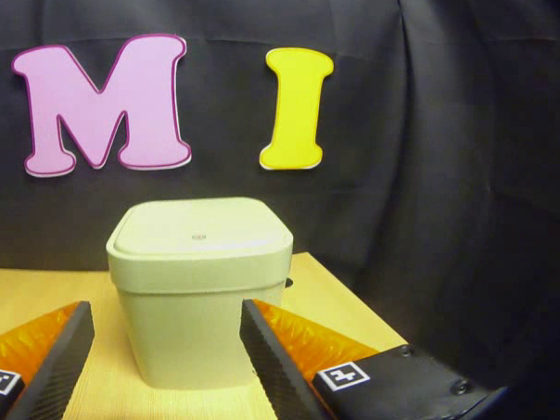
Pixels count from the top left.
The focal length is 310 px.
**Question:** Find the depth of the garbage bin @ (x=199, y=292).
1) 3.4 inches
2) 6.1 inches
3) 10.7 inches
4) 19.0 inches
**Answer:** 3

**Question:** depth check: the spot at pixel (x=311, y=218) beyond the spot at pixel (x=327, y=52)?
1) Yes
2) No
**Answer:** 1

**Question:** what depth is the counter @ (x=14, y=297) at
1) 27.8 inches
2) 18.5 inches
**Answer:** 2

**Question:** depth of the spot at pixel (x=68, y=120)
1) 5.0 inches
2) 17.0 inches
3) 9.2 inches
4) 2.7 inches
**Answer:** 2

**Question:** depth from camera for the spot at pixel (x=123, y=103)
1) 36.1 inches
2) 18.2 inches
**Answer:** 2

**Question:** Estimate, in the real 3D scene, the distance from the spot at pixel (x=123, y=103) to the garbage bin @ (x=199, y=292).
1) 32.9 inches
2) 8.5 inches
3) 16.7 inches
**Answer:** 3

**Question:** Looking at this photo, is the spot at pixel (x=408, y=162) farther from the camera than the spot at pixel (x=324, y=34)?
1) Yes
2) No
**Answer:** 1

